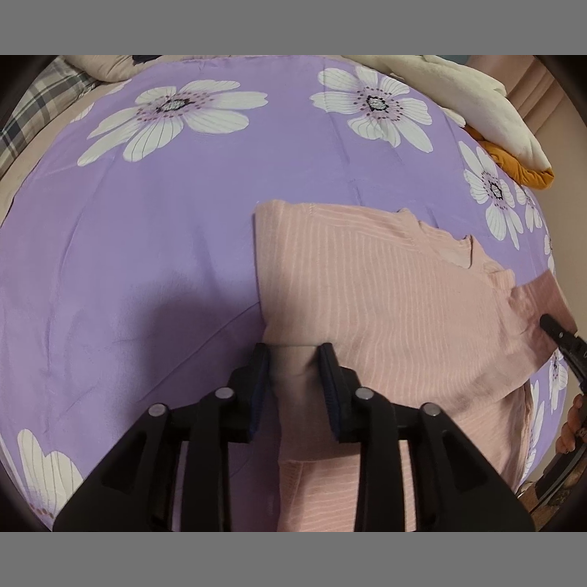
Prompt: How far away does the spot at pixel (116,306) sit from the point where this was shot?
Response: 0.101 m

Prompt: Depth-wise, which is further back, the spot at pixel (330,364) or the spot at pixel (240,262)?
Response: The spot at pixel (240,262)

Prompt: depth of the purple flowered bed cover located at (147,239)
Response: 0.120 m

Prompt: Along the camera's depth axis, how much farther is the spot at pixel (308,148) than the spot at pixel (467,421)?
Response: 0.069 m

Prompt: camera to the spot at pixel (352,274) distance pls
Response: 0.139 m

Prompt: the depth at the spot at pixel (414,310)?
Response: 0.144 m

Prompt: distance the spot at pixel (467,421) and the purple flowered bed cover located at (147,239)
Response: 0.280 m

